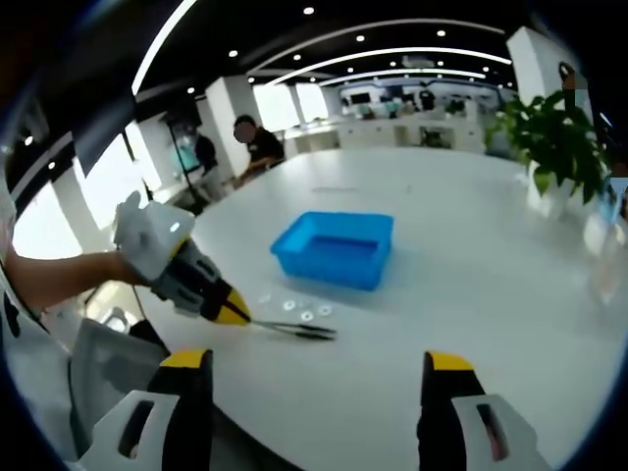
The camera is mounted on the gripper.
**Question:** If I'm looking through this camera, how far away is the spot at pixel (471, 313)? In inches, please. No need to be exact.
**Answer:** 8 inches.

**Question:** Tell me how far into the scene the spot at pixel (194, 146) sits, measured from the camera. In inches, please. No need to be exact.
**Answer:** 60 inches.

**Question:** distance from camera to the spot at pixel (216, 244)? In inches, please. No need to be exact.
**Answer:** 20 inches.

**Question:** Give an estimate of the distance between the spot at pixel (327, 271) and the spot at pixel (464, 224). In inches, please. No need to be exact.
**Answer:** 12 inches.

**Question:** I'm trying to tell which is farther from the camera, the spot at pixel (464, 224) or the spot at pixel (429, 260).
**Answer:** The spot at pixel (464, 224).

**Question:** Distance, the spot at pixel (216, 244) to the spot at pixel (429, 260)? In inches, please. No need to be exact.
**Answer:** 19 inches.

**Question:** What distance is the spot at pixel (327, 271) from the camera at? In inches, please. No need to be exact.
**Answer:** 12 inches.

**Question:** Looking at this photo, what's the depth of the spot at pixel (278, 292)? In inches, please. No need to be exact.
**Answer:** 13 inches.

